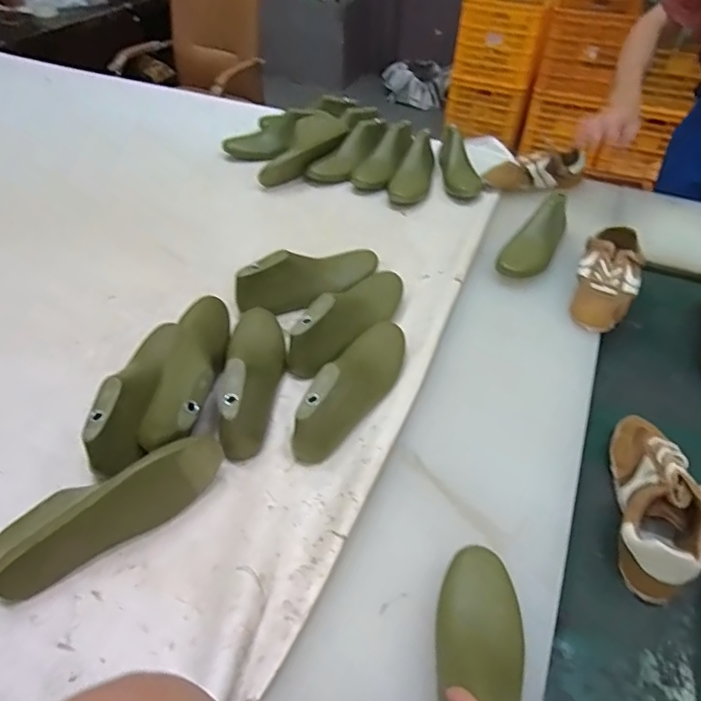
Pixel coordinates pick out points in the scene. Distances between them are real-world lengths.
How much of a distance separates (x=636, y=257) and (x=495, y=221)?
26.7 cm

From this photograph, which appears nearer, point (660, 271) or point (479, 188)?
point (660, 271)

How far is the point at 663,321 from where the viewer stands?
932 millimetres

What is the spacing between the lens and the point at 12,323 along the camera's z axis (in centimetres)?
80.4

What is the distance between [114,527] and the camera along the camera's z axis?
1.874ft

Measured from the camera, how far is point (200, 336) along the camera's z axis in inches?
29.41

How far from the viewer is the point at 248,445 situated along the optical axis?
64.3 cm

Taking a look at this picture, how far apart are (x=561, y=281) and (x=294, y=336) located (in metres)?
0.495

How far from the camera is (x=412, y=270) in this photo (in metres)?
0.944

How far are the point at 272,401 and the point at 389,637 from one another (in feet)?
1.059

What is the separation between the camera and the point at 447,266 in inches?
37.51

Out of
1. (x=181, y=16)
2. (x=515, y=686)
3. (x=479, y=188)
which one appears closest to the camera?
(x=515, y=686)

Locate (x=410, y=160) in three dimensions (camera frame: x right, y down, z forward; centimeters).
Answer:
(12.7, -40.4, 113.2)

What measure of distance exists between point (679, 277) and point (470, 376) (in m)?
0.553

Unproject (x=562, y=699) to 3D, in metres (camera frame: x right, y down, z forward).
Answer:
(0.212, 0.348, 0.531)

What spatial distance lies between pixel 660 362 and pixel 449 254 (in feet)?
1.293

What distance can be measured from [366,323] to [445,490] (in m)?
0.292

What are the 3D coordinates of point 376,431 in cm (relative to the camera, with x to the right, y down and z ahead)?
(3.3, 10.5, 69.4)

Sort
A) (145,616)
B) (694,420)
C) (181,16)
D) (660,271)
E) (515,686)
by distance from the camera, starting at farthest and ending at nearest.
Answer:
(181,16), (660,271), (694,420), (145,616), (515,686)

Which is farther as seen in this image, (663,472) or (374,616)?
(663,472)

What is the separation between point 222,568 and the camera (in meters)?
0.567

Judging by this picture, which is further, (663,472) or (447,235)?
(447,235)

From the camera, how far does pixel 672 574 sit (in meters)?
0.574
